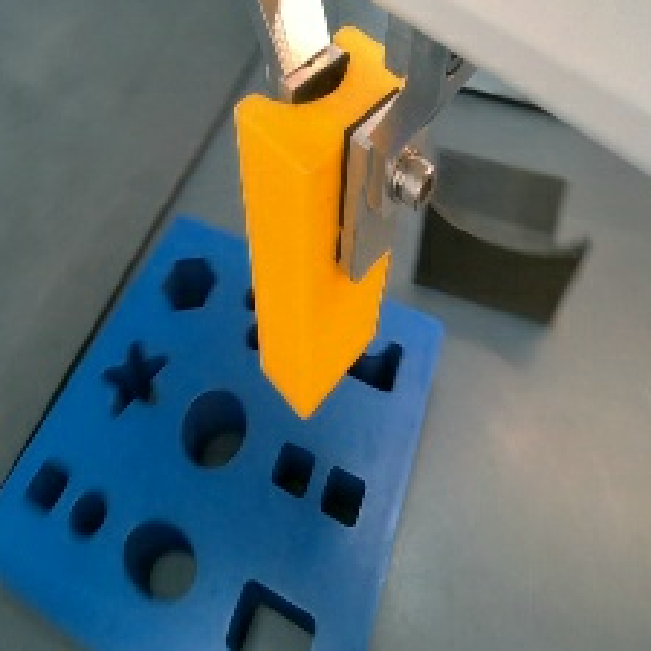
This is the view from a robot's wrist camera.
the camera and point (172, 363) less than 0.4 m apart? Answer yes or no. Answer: Yes
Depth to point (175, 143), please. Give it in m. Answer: 0.458
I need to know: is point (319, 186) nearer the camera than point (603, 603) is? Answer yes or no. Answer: Yes
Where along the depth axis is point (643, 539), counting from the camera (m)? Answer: 0.310
